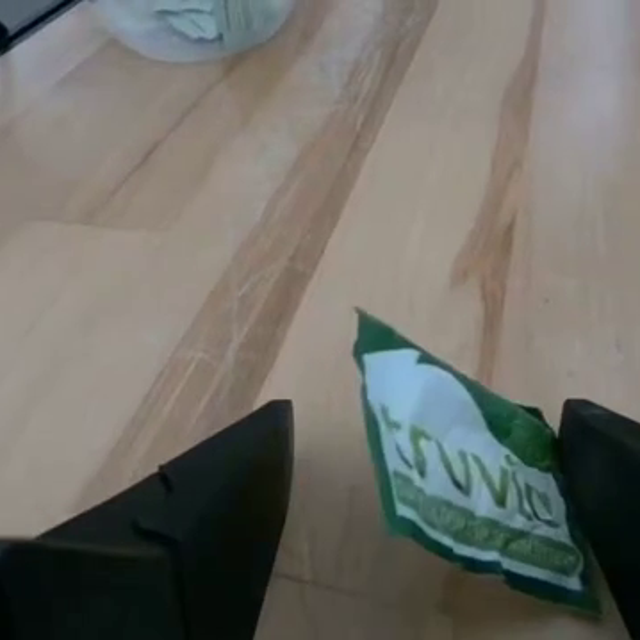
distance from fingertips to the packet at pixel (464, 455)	18 millimeters
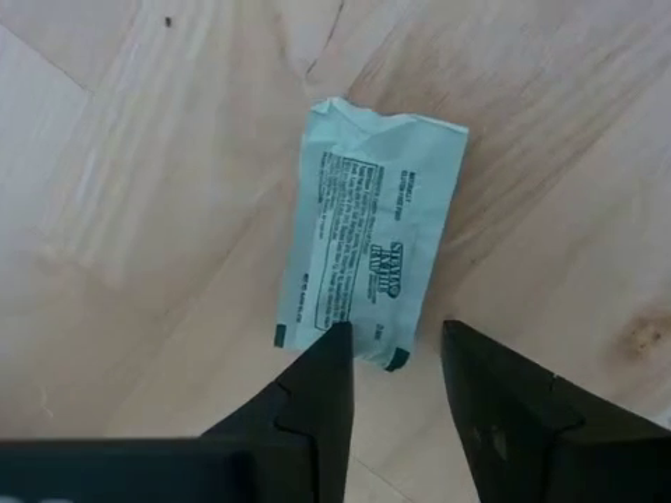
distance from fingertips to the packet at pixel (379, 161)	42 millimeters
